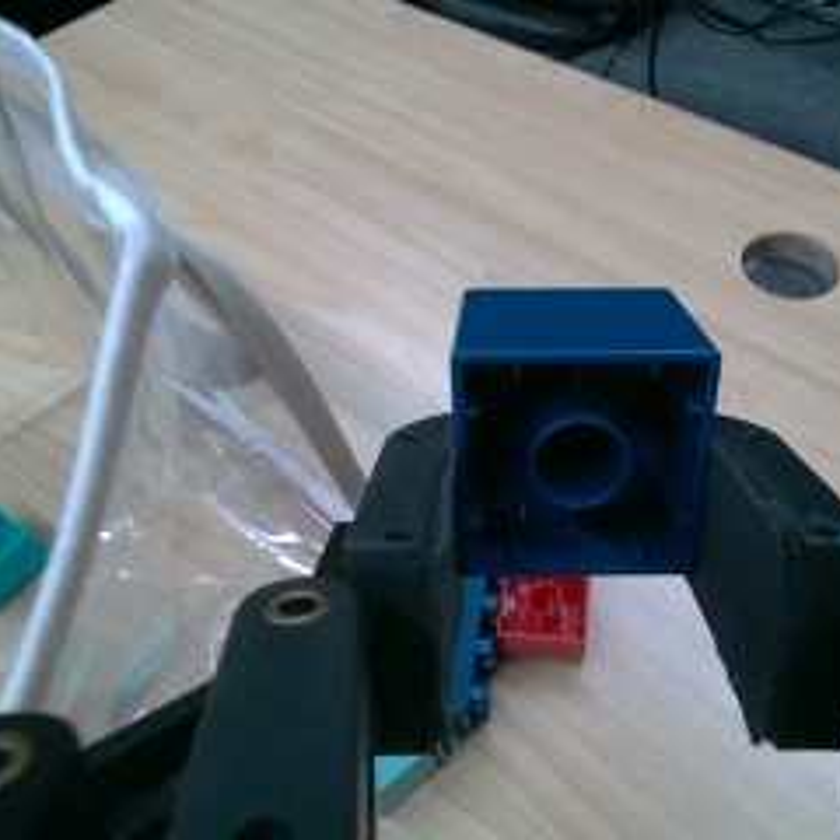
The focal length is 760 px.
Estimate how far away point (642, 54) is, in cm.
166.5
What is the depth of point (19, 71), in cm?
16.6
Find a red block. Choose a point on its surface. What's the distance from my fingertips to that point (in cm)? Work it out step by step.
Where the fingertips would meet: pixel (569, 465), depth ≈ 11.2 cm
Red block: pixel (547, 617), depth ≈ 27.0 cm
Ahead = object depth − fingertip depth = 27.0 − 11.2 = 15.8 cm
Right of the fingertips ≈ 0.5 cm
Down from the fingertips ≈ 6.3 cm
Total distance = √(ahead² + right² + down²) = √(15.8² + 0.5² + 6.3²) = 17.0 cm
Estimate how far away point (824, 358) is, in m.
0.355
